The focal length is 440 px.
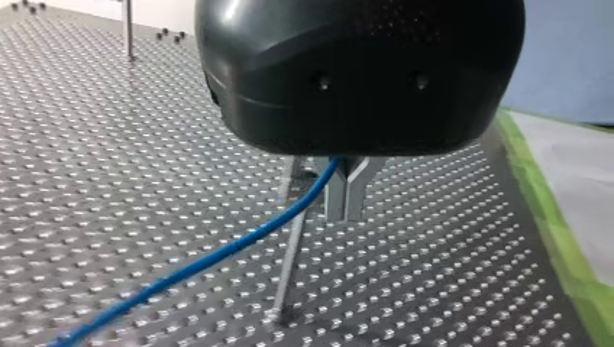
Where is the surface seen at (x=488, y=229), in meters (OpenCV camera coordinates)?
(0.183, 0.044, 0.457)

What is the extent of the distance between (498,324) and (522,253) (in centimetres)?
11.0

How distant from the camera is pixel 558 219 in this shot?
501 millimetres

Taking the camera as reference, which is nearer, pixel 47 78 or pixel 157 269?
pixel 157 269

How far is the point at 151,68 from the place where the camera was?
2.057 feet

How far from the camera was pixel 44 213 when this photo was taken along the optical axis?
357 mm

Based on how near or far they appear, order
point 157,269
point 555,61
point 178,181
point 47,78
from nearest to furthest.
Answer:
1. point 157,269
2. point 178,181
3. point 47,78
4. point 555,61

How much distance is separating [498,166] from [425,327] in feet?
1.054

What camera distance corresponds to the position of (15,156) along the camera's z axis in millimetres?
410

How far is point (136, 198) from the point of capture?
0.393 m

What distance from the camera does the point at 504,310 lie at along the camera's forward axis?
365mm

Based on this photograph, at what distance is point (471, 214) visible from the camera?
0.473 meters

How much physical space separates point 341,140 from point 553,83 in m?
0.864

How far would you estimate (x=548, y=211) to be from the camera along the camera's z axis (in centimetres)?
50.8

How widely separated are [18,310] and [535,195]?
527 millimetres

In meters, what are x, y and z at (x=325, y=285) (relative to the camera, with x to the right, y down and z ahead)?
(0.010, 0.078, 0.350)

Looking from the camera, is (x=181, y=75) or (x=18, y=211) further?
(x=181, y=75)

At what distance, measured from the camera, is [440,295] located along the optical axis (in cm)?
36.8

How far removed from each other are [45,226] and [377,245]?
0.275 metres

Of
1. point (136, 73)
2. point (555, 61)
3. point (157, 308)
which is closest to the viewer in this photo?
point (157, 308)

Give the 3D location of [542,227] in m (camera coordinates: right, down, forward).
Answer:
(0.249, 0.044, 0.479)

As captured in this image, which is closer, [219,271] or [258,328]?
[258,328]

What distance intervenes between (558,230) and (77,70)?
24.33 inches
